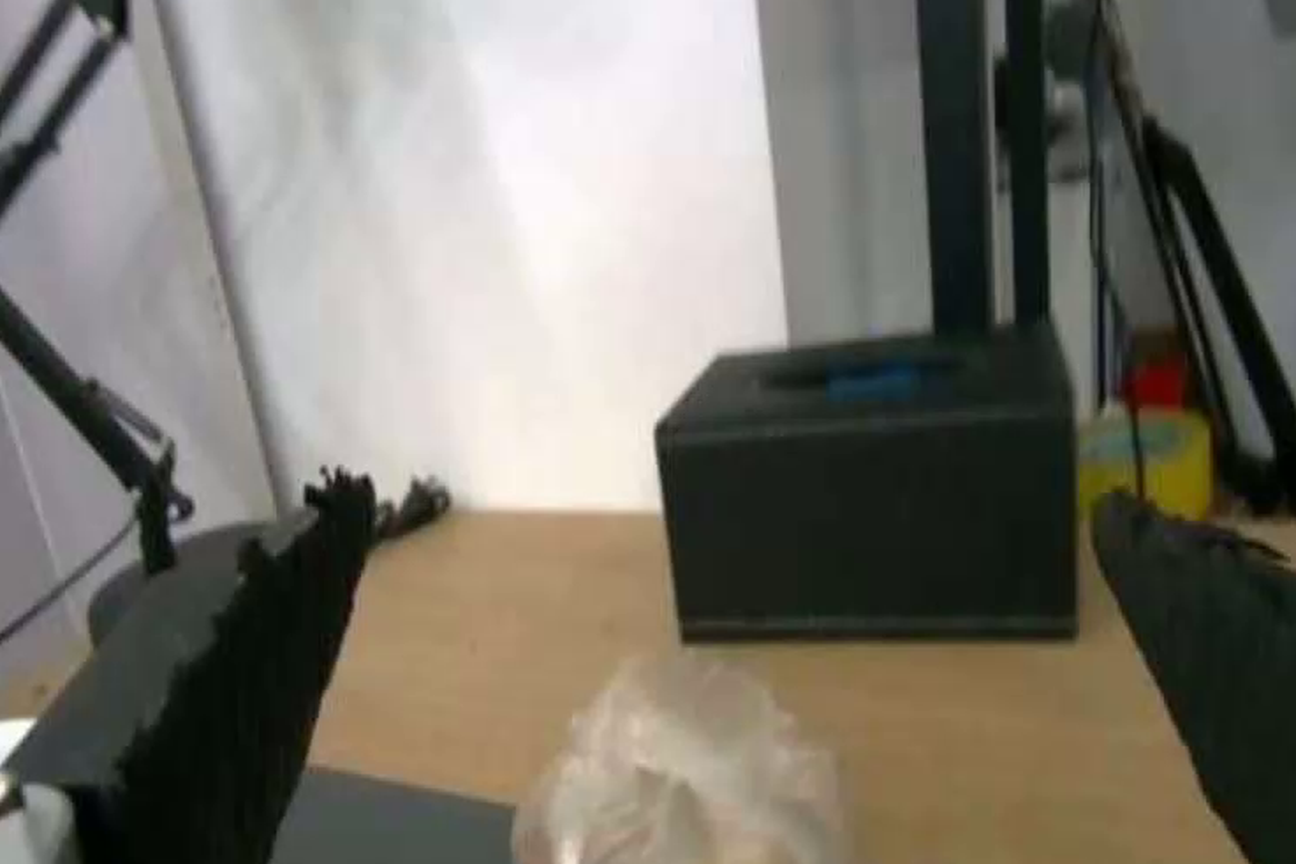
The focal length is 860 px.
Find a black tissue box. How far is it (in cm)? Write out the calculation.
Pixel: (877, 486)
Endpoints: (666, 515), (1074, 478)
Size in pixels = √((1074 − 666)² + (515 − 478)²) = 410 px
True size ≈ 19.3 cm
Distance = focal length × true size / size in pixels = 860 × 19.3 / 410 = 40.5 cm
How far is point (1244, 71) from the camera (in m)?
2.152
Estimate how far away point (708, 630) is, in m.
0.461
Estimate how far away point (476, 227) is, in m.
0.659
